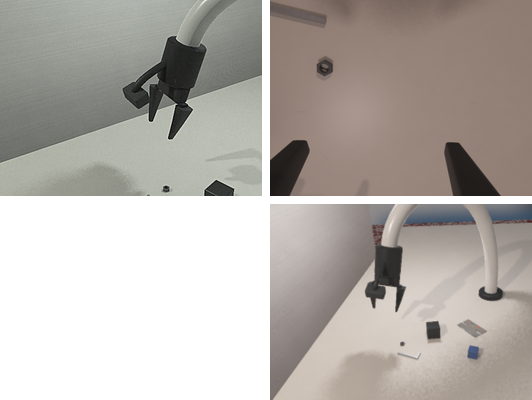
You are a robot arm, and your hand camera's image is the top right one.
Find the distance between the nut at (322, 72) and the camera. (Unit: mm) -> Approximately 188 mm.
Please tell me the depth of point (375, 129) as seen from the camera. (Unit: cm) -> The camera is 22.0 cm from point (375, 129).
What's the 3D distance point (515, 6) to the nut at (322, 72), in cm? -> It comes to 19.6 cm.
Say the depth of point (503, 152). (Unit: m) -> 0.253 m, roughly.
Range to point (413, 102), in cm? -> Roughly 21.5 cm from the viewpoint.
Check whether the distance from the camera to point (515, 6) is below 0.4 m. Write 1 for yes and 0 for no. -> 1
